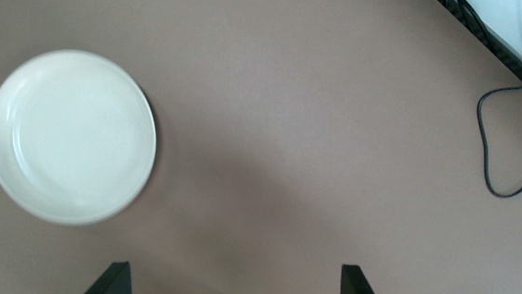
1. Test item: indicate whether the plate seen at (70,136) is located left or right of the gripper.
Left.
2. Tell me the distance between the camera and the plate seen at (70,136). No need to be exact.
43 centimeters.
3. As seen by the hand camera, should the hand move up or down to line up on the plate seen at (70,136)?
Up.
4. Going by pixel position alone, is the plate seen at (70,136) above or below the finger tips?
Above.
